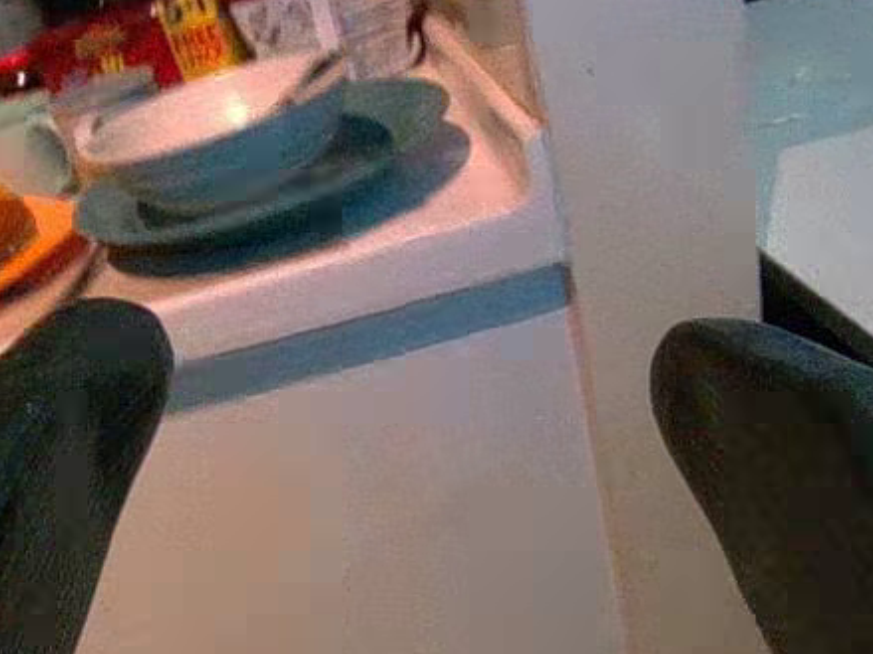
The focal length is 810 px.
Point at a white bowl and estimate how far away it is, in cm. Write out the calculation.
Pixel: (211, 144)
Edges: (110, 176), (342, 100)
Span in the image = √((342 − 110)² + (176 − 100)²) = 244 px
Real span ≈ 12.4 cm
Depth = focal length × real span ÷ span in the image = 810 × 12.4 ÷ 244 = 41.2 cm
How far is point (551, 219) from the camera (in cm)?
38.0
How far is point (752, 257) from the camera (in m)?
0.40
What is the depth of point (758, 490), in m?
0.08
